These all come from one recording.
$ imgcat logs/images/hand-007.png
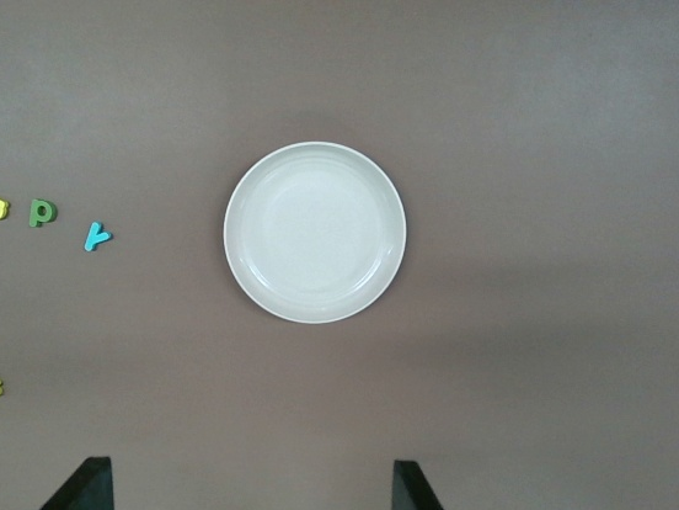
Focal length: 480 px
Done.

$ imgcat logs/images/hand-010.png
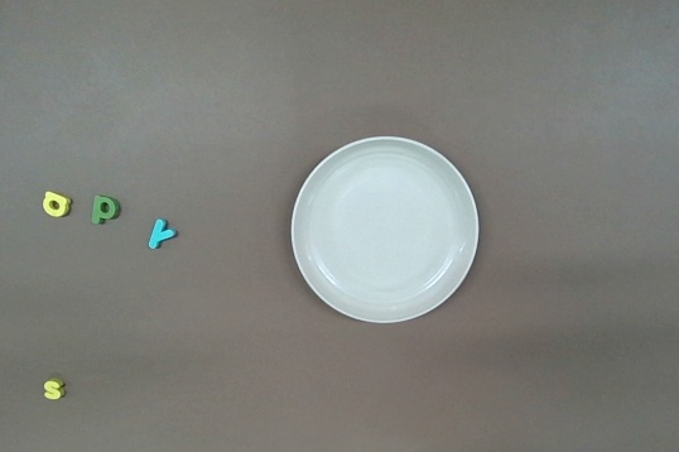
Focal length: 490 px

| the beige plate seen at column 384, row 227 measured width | 200 millimetres. |
